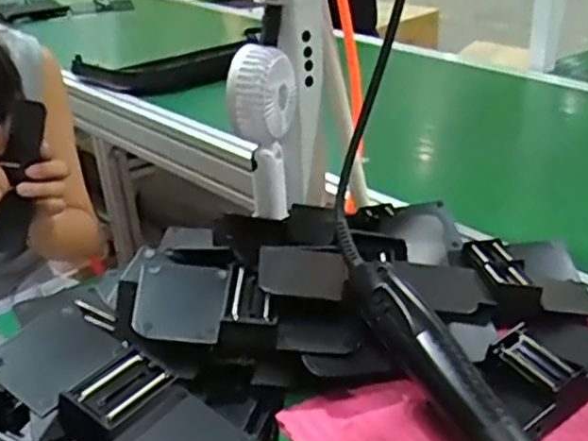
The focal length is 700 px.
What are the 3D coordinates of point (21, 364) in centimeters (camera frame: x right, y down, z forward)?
(-16.6, 9.0, 44.6)

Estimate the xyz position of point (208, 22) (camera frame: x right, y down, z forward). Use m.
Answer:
(-0.250, -0.594, 2.200)

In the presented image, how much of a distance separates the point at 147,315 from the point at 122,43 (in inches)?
76.51

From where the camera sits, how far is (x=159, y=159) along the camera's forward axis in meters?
1.171

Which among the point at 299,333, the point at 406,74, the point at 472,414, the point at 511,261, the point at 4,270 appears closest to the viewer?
the point at 472,414

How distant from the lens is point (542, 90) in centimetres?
130.5

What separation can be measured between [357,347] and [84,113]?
0.878m

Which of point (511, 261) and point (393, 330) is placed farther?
point (511, 261)

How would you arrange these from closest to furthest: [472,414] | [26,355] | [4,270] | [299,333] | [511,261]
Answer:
[472,414], [26,355], [299,333], [511,261], [4,270]

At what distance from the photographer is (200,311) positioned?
50.1 centimetres

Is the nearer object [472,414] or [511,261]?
[472,414]

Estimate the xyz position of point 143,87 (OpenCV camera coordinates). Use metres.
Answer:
(-0.262, -0.234, 1.302)

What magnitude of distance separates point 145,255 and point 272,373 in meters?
0.157

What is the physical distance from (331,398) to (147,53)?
1961mm

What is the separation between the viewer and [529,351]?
487 millimetres

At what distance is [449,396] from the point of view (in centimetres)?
42.1

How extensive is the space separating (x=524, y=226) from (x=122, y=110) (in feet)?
3.344

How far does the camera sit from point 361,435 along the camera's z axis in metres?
0.461

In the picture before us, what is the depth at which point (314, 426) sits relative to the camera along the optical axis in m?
0.472

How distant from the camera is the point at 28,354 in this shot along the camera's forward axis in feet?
1.485

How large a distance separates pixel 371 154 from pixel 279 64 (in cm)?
134.1

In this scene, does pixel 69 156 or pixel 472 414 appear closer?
pixel 472 414

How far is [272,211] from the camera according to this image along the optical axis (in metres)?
0.725
